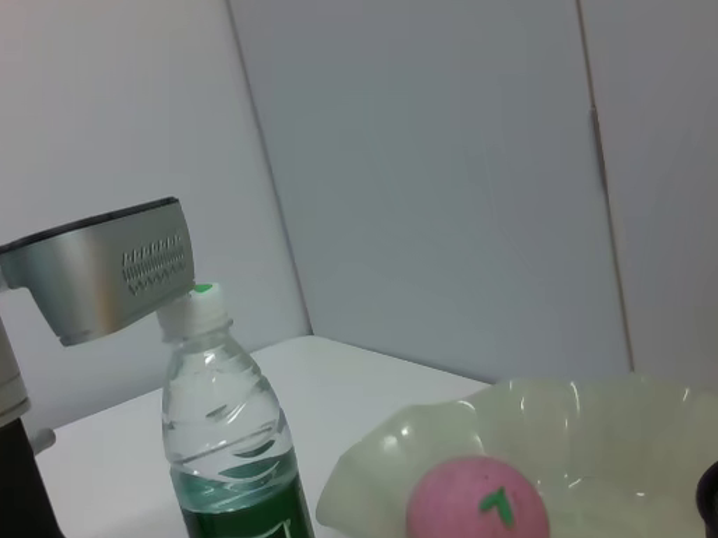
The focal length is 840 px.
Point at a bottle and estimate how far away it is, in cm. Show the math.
Pixel: (225, 432)
Endpoints: (170, 474), (293, 445)
Apparent size = √((293 - 170)² + (474 - 445)²) = 126 px
Actual size ≈ 5.8 cm
Depth = focal length · actual size / apparent size = 840 · 5.8 / 126 = 38.7 cm
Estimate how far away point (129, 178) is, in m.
0.827
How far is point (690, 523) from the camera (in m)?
0.418
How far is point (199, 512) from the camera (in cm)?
38.9
